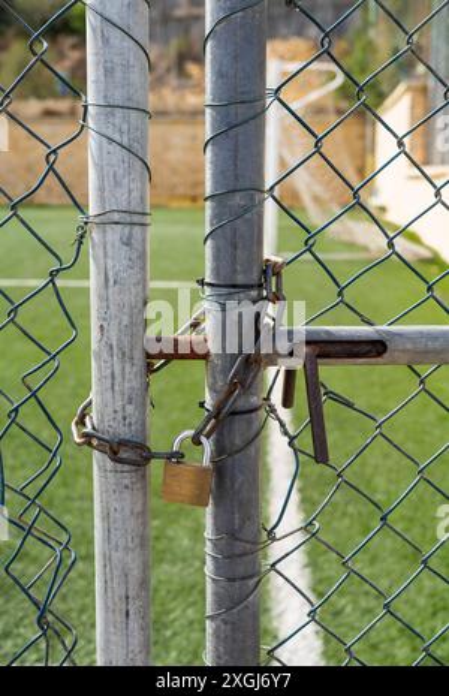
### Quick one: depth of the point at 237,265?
40.9 in.

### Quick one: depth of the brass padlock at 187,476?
40.6 in.

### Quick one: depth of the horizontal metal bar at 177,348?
41.7 in.

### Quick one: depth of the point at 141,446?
41.0 in.

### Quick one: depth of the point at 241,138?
40.0 in.

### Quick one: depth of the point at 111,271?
40.4 in.

